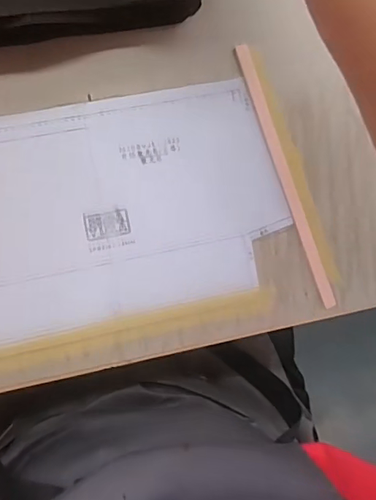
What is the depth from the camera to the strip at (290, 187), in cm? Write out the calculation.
Edge pixels: (243, 44), (335, 306)
Real span across the view ≈ 21.9 cm
Apparent span = √((335 − 243)² + (306 − 44)²) = 278 px
Focal length ≈ 460 px
Depth = focal length × real span / apparent span = 460 × 21.9 / 278 = 36.2 cm
